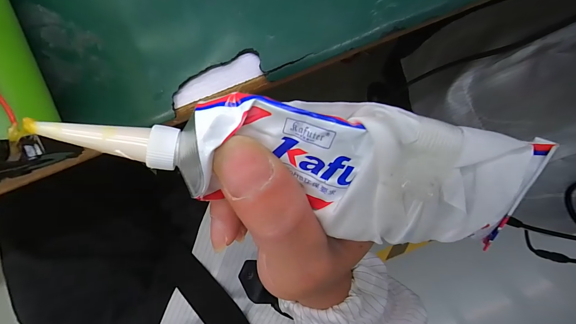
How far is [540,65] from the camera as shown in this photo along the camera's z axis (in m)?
0.312

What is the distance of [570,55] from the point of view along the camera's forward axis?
0.289 metres

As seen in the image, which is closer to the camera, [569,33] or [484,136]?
[484,136]

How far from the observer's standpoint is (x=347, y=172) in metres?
0.090

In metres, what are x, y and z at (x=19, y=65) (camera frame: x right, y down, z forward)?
(-0.097, -0.035, 0.101)

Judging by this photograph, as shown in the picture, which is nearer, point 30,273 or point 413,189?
point 413,189

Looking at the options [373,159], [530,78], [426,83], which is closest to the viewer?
[373,159]

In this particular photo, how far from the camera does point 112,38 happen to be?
0.385ft

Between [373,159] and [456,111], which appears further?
[456,111]

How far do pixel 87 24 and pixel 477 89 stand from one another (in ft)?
1.383

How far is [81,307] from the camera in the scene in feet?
0.967

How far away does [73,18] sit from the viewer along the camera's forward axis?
115 mm

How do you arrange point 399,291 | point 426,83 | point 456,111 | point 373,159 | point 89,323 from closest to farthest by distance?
1. point 373,159
2. point 399,291
3. point 89,323
4. point 456,111
5. point 426,83

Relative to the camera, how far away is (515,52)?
0.333m

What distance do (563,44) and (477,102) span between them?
0.097 m

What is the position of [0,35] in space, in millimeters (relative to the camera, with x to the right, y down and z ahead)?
(-100, -44, 97)

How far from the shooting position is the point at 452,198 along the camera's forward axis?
97 millimetres

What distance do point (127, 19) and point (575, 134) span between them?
0.418 metres

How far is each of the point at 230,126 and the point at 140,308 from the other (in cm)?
29.1

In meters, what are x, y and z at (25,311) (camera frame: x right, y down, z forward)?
(-0.290, 0.165, 0.309)

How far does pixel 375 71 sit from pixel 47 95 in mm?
696

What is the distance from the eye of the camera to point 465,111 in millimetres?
386
